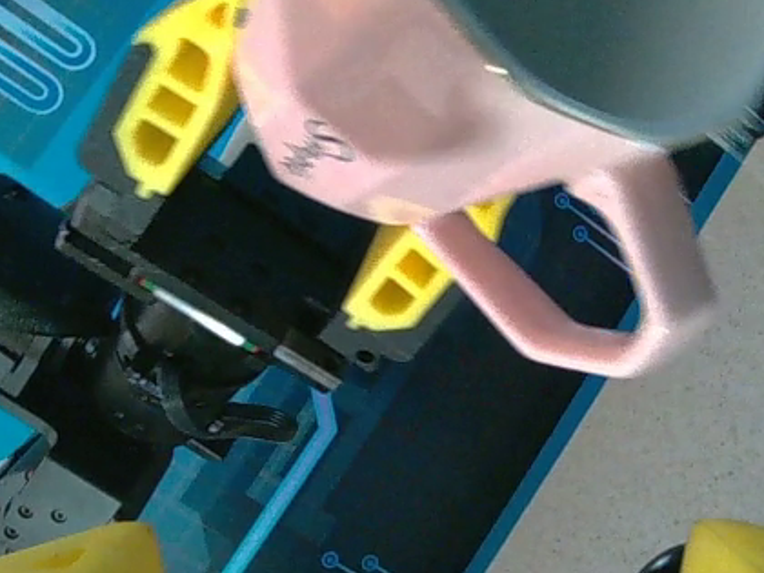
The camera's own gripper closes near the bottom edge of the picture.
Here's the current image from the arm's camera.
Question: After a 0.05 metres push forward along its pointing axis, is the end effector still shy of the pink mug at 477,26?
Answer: no

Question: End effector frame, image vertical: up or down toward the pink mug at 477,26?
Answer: Go up to aim at the pink mug at 477,26.

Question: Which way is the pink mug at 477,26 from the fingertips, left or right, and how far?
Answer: Around 0.007 metres right.

